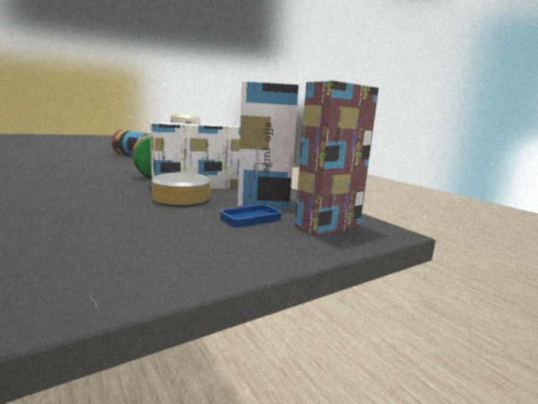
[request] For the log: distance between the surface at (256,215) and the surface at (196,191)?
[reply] 0.110 m.
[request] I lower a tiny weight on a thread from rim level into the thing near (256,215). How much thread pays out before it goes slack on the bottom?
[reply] 0.008 m.
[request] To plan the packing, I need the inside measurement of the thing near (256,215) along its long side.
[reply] 0.069 m.
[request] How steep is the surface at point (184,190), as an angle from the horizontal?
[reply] 89°.
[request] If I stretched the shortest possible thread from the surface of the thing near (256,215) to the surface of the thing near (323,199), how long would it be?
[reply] 0.029 m.
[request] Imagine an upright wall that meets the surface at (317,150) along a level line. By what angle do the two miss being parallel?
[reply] 0°.
